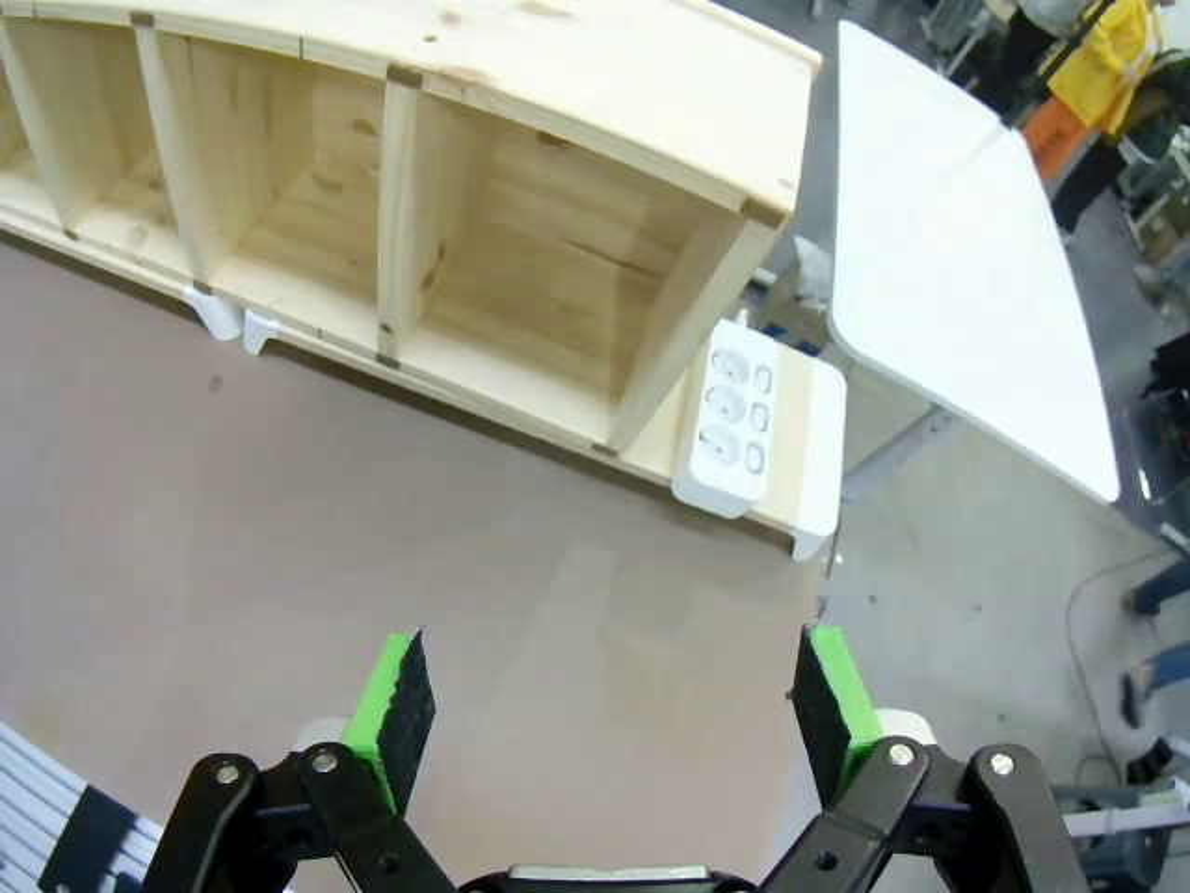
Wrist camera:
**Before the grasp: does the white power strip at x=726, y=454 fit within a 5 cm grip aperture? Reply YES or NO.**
NO

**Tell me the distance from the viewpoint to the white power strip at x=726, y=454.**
53.5 cm

